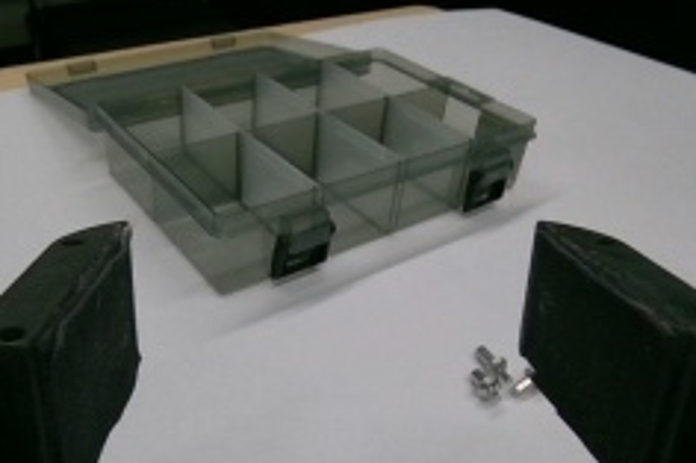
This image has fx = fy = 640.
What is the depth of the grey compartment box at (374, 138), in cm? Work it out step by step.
Real size ≈ 22.0 cm
Edges: (118, 182), (522, 114)
Size in the image = √((522 − 118)² + (182 − 114)²) = 410 px
Depth = focal length × real size / size in the image = 640 × 22.0 / 410 = 34.3 cm
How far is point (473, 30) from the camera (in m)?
0.611
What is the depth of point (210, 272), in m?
0.277
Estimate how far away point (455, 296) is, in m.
0.284
